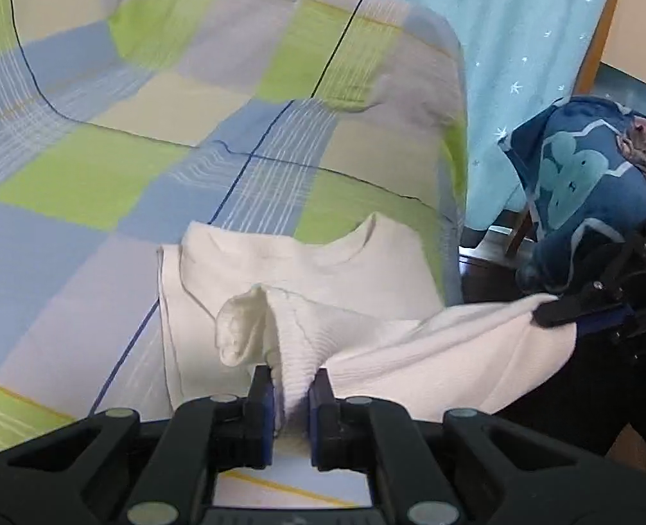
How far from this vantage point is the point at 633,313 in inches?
8.85

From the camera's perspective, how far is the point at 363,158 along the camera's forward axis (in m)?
0.592

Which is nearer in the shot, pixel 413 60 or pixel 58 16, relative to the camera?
pixel 58 16

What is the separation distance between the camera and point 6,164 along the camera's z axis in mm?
437

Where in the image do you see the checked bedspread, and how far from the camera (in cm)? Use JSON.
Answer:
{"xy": [45, 123], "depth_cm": 50.8}

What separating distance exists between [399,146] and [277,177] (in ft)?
0.706

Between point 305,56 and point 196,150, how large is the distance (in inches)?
10.30

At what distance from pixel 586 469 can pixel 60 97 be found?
0.668 metres

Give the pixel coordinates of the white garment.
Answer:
(304, 288)

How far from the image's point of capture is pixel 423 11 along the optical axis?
2.216ft

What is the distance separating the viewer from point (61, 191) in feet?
1.408

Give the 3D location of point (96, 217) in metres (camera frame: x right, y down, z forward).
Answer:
(-0.210, -0.043, 0.412)

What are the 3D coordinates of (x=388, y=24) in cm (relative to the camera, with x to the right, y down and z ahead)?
(10.5, -36.6, 67.1)

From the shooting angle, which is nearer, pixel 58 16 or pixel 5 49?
pixel 5 49

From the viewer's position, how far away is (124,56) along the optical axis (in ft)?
2.175

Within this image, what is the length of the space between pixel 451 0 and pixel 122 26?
59.9 centimetres

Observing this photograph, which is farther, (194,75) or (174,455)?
(194,75)

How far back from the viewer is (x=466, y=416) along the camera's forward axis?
0.092 metres

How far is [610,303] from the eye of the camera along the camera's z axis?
0.231 meters
